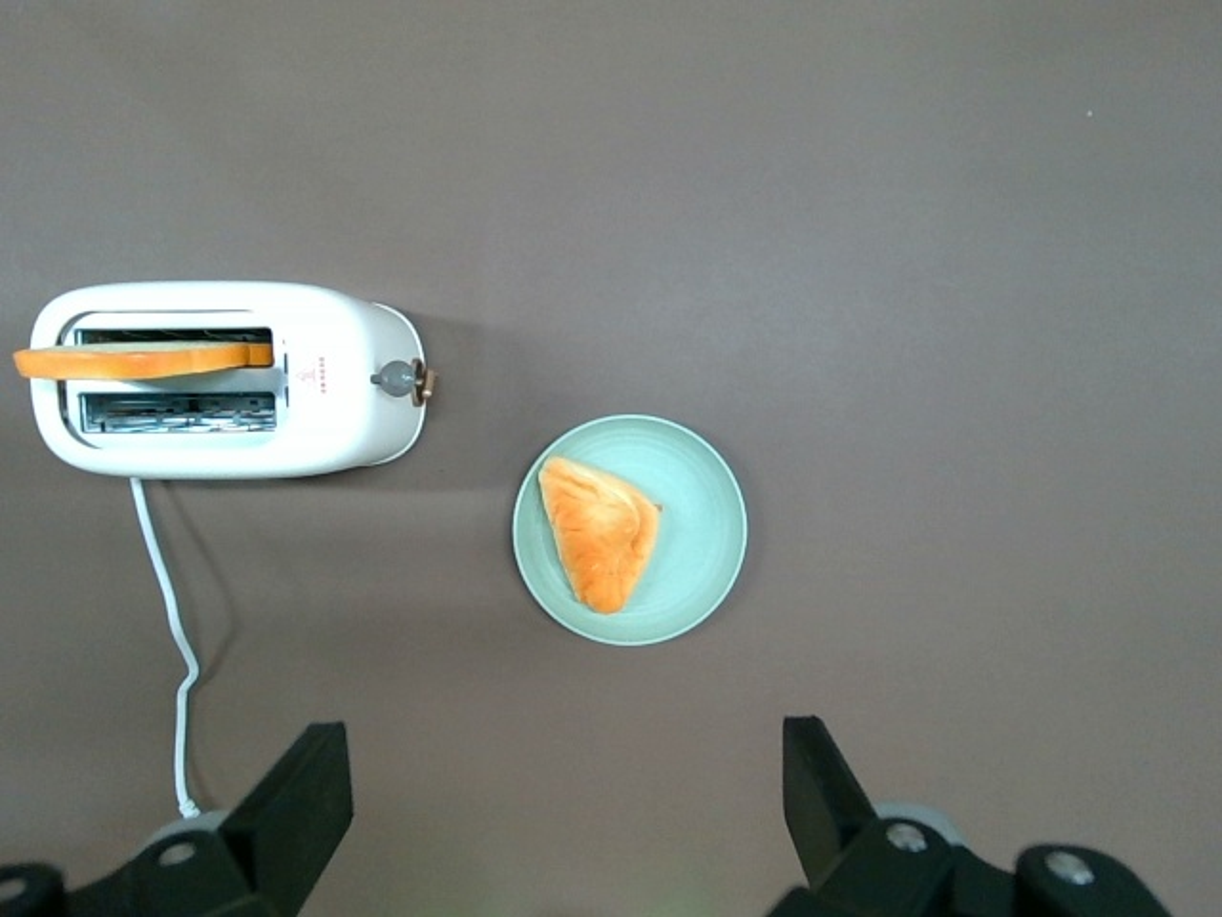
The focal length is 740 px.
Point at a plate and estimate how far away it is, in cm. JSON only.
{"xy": [655, 453], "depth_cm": 63.9}
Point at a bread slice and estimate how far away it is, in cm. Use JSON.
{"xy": [604, 524], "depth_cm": 60.2}
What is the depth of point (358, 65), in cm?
61.5
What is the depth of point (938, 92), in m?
0.625
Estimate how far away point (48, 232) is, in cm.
62.2
